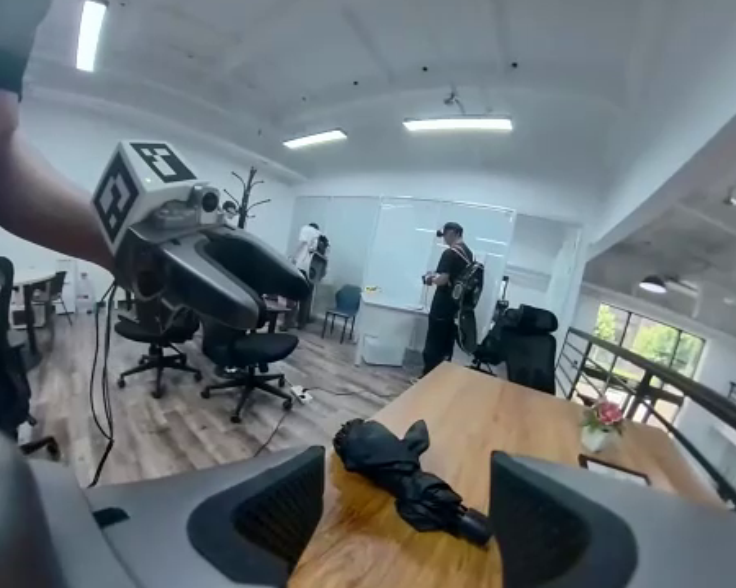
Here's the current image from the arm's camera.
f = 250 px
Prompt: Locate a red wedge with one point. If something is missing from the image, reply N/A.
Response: N/A

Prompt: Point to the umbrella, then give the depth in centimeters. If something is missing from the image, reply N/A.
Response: (406,479), 28 centimeters

